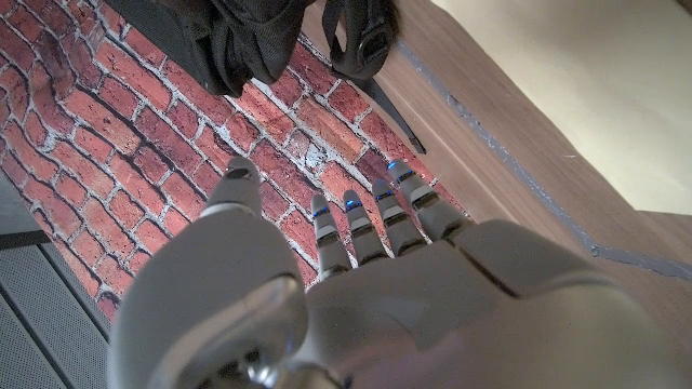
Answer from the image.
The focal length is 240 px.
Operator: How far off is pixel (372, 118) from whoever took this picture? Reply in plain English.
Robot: Close to 52.6 centimeters.
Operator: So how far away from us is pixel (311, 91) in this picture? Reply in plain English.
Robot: Somewhere near 54.7 centimeters.
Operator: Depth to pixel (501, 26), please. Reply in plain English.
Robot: I'd estimate 14.2 centimeters.
